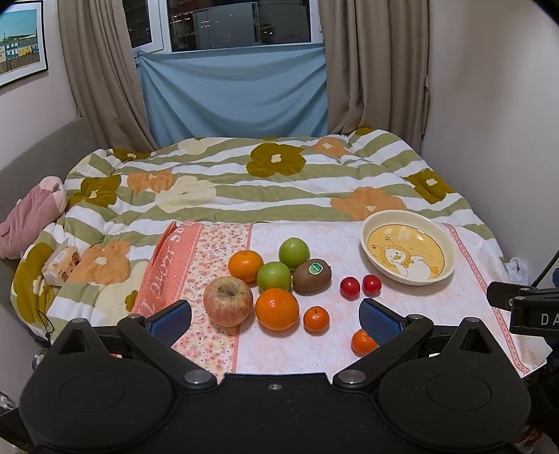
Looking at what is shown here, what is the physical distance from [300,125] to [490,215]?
122.3 centimetres

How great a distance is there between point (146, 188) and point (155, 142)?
0.697 m

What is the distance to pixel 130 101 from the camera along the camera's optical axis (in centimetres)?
119.3

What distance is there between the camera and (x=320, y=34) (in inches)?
45.00

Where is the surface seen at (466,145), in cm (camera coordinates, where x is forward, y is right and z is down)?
(96.9, 95.5, -49.2)

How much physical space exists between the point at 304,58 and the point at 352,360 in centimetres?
155.5

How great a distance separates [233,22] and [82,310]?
160.8 cm

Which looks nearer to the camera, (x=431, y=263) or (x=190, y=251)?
(x=431, y=263)

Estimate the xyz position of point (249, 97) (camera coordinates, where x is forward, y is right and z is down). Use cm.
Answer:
(140.5, -15.2, -88.9)

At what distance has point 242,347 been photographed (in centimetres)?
34.1

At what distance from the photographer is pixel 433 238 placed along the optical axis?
468 mm

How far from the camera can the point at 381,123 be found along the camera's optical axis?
4.199 ft

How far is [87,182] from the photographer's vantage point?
3.197ft

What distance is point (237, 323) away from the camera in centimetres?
34.5

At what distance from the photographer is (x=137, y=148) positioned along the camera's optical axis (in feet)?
4.655

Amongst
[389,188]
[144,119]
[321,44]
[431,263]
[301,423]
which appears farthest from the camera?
[144,119]

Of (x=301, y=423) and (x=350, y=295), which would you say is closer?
(x=301, y=423)

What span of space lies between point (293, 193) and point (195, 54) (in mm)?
1114

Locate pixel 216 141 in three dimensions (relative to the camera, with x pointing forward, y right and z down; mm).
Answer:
(1252, -302, -527)

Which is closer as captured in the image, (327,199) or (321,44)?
(327,199)

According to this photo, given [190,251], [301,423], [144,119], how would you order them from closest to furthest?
1. [301,423]
2. [190,251]
3. [144,119]

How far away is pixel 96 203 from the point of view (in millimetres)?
885

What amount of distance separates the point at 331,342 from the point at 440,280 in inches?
8.27
